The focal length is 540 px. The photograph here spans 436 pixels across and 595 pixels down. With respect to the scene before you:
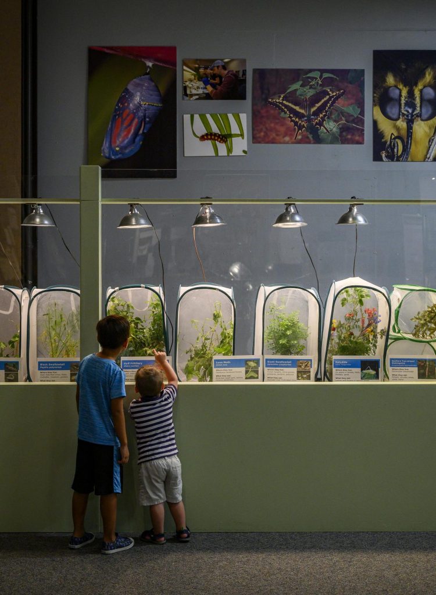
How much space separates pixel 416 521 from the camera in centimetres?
282

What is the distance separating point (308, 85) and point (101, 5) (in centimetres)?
210

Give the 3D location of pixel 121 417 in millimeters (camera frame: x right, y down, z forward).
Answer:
(-464, 579, 2623)

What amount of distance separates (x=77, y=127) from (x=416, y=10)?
344cm

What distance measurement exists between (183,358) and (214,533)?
0.92 m

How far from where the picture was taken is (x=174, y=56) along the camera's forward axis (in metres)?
5.13

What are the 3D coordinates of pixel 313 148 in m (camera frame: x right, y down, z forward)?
(0.91, -1.42, 5.18)

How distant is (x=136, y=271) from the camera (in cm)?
296

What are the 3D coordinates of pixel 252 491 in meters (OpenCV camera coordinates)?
(0.18, 1.01, 2.83)

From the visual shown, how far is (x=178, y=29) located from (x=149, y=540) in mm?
4464

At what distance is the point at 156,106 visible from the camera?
5129 mm

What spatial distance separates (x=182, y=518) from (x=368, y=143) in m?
3.92

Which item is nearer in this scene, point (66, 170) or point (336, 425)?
point (336, 425)

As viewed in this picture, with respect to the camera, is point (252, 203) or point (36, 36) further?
point (36, 36)

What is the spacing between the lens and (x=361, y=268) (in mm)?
2957

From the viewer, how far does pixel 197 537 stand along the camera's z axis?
275 cm

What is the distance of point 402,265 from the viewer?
298 cm

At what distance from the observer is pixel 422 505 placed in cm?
282

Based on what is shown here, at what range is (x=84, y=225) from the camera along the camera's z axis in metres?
2.88

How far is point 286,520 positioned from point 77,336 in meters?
1.47

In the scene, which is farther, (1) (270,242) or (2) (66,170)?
(2) (66,170)
